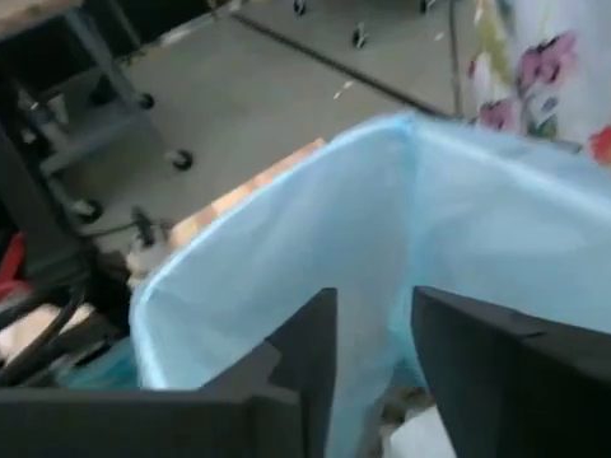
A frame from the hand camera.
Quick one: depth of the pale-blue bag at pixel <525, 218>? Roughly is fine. I'd estimate 18 cm.
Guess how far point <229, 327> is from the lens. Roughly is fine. Roughly 23 cm.
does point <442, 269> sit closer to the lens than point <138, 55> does Yes.
